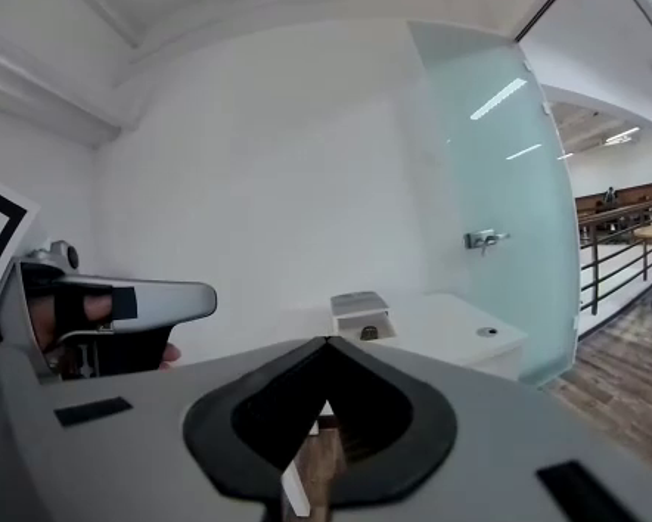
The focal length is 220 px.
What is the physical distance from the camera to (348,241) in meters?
1.072

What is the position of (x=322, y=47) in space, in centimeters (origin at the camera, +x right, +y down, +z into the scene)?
(-2.5, -124.0, 95.7)

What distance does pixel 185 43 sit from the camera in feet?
3.235

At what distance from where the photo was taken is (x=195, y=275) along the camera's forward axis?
1140mm

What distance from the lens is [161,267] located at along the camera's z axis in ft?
3.777

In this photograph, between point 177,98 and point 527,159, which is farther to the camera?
point 177,98

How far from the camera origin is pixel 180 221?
3.657 ft

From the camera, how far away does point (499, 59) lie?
2.722ft

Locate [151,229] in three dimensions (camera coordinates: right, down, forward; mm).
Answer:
(-1052, -162, 1132)

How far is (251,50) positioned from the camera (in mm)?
979

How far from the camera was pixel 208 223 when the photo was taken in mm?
1105

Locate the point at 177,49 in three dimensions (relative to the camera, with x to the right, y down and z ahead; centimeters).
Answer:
(-109.2, -147.9, 99.4)

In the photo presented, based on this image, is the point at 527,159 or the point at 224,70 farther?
the point at 224,70

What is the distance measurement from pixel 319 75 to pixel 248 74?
1.417 feet

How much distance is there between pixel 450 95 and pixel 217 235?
146.9 cm

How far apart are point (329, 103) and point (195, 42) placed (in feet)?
3.844

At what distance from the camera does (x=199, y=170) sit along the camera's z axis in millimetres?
1077

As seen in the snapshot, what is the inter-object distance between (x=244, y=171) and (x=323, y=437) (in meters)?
1.431

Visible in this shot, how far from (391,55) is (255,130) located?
2.996 feet

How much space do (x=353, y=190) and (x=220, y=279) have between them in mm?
832
